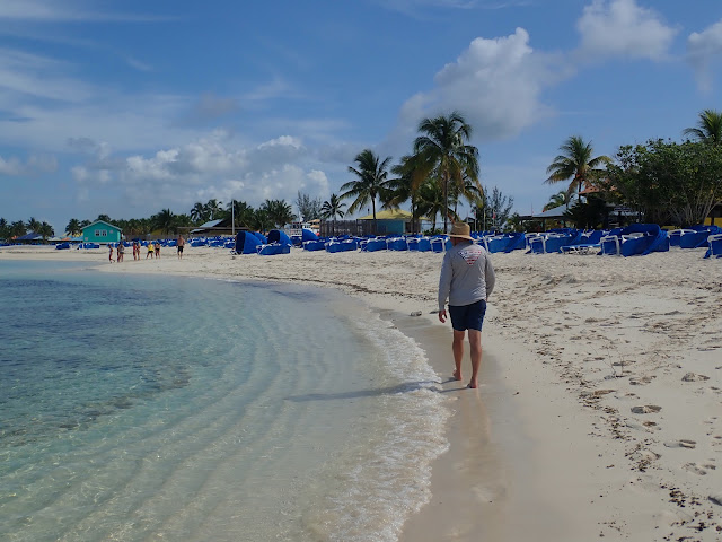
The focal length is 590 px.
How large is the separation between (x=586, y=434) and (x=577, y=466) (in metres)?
0.57

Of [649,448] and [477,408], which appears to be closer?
[649,448]

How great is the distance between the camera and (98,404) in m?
5.80

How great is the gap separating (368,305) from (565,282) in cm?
426

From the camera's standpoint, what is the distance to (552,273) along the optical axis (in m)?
13.8

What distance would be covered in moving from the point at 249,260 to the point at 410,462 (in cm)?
2838

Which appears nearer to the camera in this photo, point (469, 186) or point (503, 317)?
point (503, 317)

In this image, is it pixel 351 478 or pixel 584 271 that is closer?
pixel 351 478

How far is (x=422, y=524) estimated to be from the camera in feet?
9.96

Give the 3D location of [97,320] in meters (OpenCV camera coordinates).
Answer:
(-5.45, 1.02, 12.25)

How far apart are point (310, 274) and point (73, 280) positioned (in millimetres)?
10159

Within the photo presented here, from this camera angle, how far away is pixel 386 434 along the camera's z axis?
456 cm

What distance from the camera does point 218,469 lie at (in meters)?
4.02

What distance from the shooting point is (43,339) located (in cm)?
991

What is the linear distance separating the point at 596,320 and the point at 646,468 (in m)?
4.96

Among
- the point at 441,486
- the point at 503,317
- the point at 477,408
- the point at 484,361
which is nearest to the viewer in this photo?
the point at 441,486

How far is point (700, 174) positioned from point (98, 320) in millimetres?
22985

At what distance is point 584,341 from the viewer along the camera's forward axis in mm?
6797

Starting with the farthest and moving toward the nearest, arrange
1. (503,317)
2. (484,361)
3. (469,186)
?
(469,186) → (503,317) → (484,361)

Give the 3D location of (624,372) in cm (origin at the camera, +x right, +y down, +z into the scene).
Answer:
(234, 90, 527)

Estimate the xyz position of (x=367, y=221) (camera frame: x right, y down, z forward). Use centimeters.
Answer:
(50, -396, 4781)

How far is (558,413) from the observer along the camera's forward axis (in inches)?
179

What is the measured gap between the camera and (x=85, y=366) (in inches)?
301
